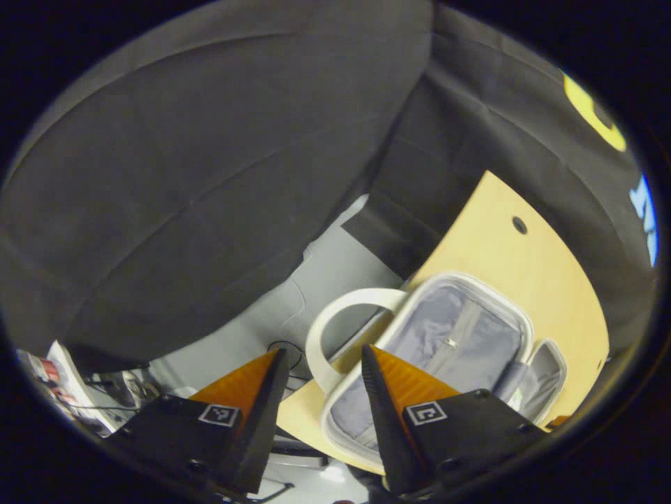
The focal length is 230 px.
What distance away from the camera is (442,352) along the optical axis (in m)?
0.256

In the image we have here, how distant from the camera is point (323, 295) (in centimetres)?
130.5

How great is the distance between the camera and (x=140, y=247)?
413 millimetres

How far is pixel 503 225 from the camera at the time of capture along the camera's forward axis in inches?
19.37

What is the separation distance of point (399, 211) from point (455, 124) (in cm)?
70.1

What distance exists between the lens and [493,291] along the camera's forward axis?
26.4 centimetres

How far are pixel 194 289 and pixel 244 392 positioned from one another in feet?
2.654

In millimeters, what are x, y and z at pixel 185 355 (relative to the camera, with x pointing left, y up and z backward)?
(839, -664, -927)

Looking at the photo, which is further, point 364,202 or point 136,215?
point 364,202

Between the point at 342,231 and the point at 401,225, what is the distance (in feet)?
1.384

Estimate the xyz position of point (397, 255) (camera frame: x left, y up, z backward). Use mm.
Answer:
(-425, -29, -1493)

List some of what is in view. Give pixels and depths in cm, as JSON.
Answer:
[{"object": "handle", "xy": [331, 329], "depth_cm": 119.8}, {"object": "suitcase", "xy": [446, 341], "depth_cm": 26.5}]

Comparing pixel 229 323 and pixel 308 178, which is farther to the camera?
pixel 229 323

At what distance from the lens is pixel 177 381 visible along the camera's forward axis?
81.2 centimetres

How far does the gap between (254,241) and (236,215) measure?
0.608 ft

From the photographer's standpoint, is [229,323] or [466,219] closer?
[466,219]

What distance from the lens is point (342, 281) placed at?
4.519 ft

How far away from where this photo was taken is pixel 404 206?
49.79 inches
